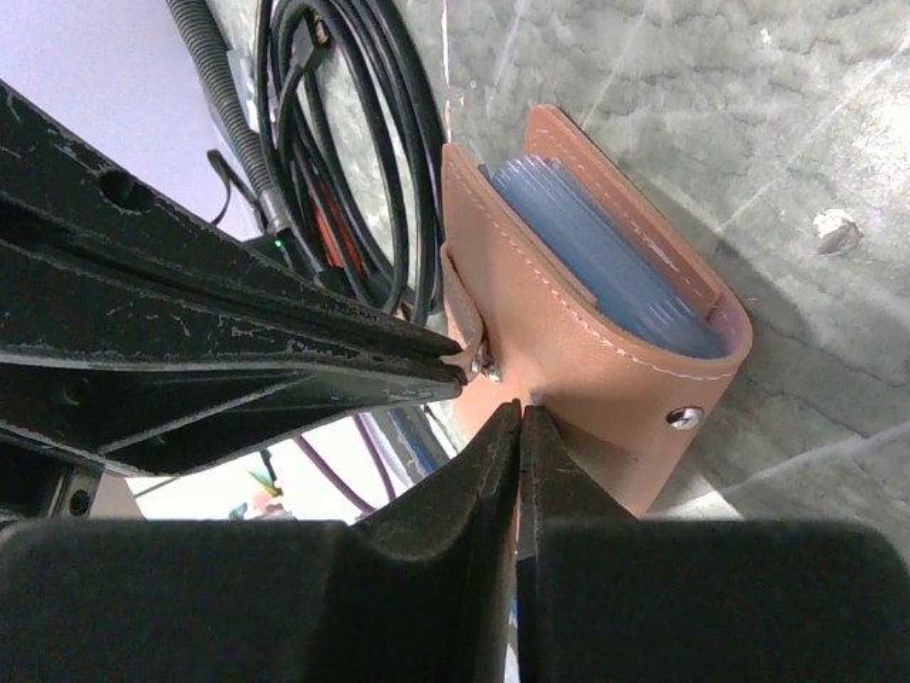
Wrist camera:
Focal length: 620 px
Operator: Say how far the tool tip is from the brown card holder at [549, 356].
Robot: The brown card holder at [549, 356] lies roughly 30 mm from the fingertips.
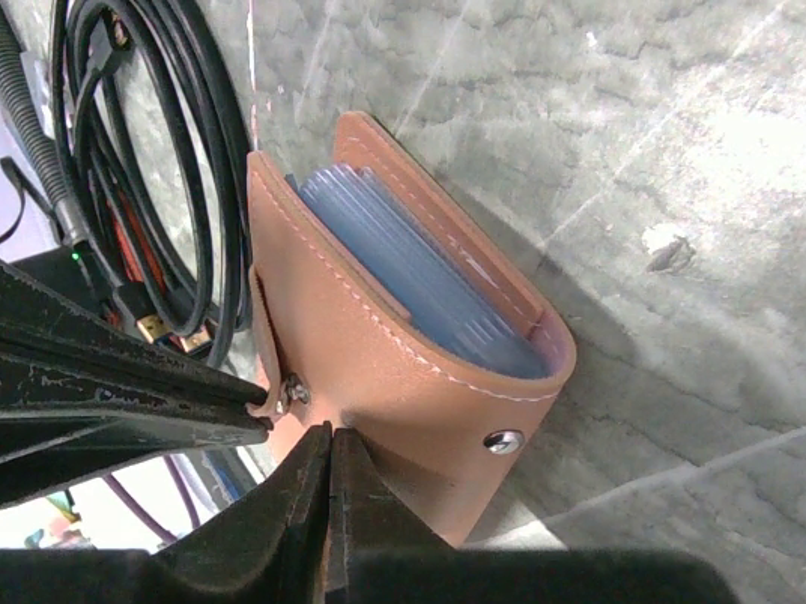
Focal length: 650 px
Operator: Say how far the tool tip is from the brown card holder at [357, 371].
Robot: The brown card holder at [357, 371] lies roughly 30 mm from the fingertips.
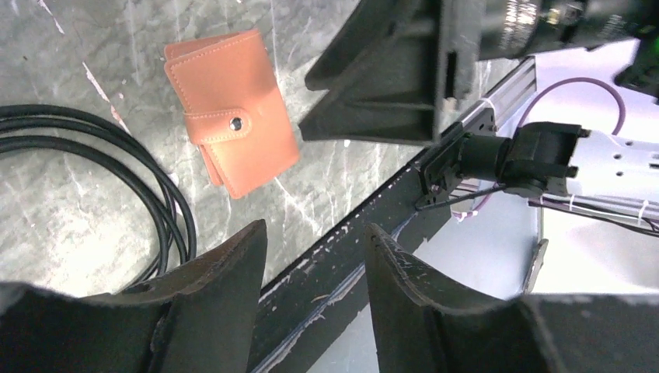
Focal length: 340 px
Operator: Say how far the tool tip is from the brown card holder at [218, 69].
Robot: The brown card holder at [218, 69] lies roughly 142 mm from the fingertips.
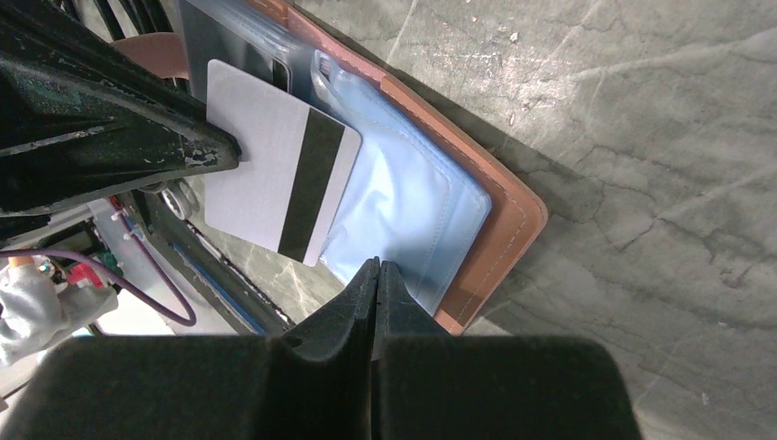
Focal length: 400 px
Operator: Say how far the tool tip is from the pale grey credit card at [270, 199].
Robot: The pale grey credit card at [270, 199] lies roughly 51 mm from the fingertips.
